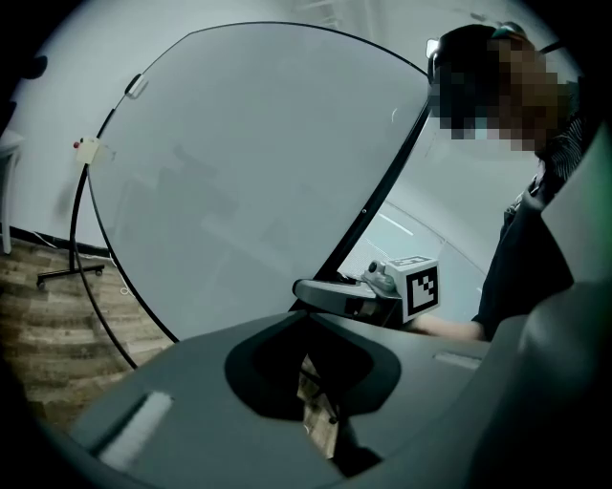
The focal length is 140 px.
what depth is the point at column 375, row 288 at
About 17.7 centimeters.

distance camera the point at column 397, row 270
About 16.1 centimeters.

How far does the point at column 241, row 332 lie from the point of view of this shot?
About 7.0 centimeters.

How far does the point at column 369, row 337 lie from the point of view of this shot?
About 6.7 centimeters.

